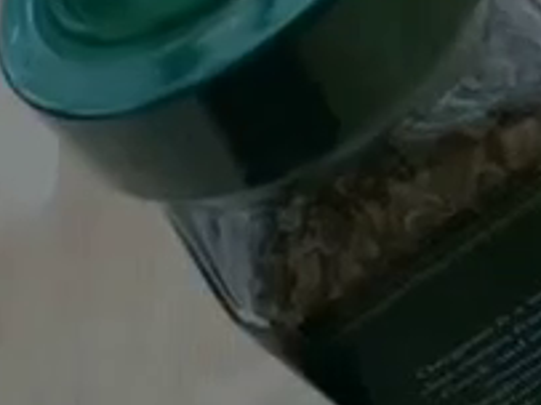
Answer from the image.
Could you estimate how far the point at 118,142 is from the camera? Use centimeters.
In this image, the depth of the point at 118,142 is roughly 7.3 cm.
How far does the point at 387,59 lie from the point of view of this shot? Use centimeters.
Along the camera's viewing axis, the point at 387,59 is 7.1 cm out.
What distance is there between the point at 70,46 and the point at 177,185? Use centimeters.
Between the point at 70,46 and the point at 177,185, the distance is 1.5 cm.
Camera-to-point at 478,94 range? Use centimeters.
The depth at the point at 478,94 is 8.2 cm.
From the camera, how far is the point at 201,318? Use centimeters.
The point at 201,318 has a depth from the camera of 19.8 cm.
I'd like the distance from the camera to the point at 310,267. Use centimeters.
The estimated depth of the point at 310,267 from the camera is 8.4 cm.
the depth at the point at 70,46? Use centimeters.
By my estimate, the point at 70,46 is 7.6 cm from the camera.
